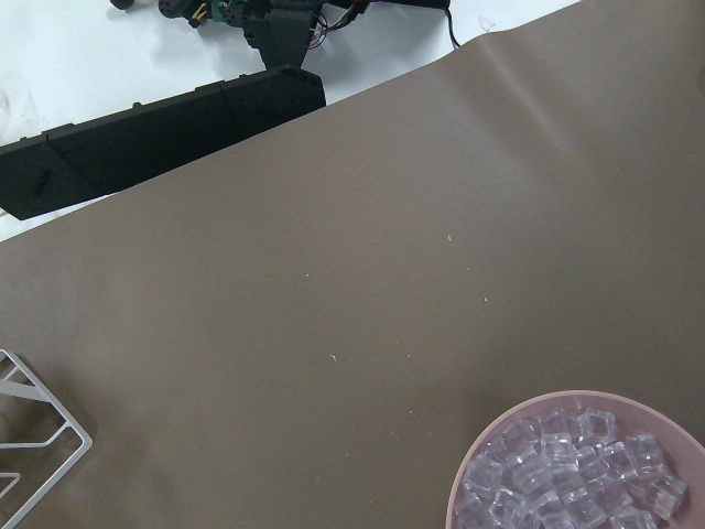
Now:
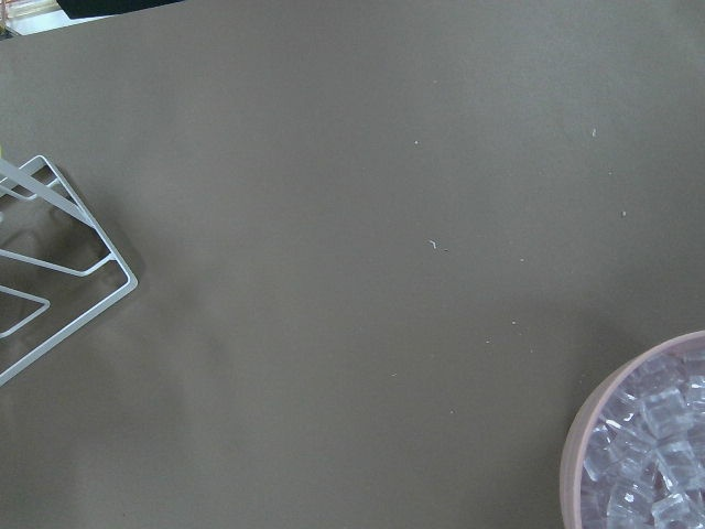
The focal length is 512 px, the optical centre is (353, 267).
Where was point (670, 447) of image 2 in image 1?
[538, 500]
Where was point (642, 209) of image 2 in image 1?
[500, 293]
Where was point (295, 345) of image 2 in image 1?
[231, 469]
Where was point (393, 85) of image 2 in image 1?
[282, 232]
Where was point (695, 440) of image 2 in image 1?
[559, 490]
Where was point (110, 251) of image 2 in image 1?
[66, 420]
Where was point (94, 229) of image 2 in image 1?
[50, 404]
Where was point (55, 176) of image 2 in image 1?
[14, 365]
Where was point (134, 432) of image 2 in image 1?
out of view
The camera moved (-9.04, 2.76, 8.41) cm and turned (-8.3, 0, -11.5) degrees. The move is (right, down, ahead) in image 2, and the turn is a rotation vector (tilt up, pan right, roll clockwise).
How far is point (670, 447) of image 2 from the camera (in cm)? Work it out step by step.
Same point in image 1: (538, 500)
Lens distortion: small
Without the rotation = (538, 500) rotated by (8.3, 0, 11.5) degrees = (487, 446)
Disparity in x = 487 - 670 = -183 px
Pixels from centre = 487 - 353 = 134 px
Depth = (focal length * move right - pixels from centre * move ahead) / disparity = (512 * (-9.04) - 134 * 8.41) / (-183) = (-4628.48 - 1126.94) / (-183) = -5755.42 / (-183) = 31.5 cm
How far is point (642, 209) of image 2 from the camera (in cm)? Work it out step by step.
Same point in image 1: (500, 293)
Lens distortion: small
Without the rotation = (500, 293) rotated by (8.3, 0, 11.5) degrees = (499, 248)
Disparity in x = 499 - 642 = -143 px
Pixels from centre = 499 - 353 = 146 px
Depth = (focal length * move right - pixels from centre * move ahead) / disparity = (512 * (-9.04) - 146 * 8.41) / (-143) = (-4628.48 - 1227.86) / (-143) = -5856.34 / (-143) = 41.0 cm
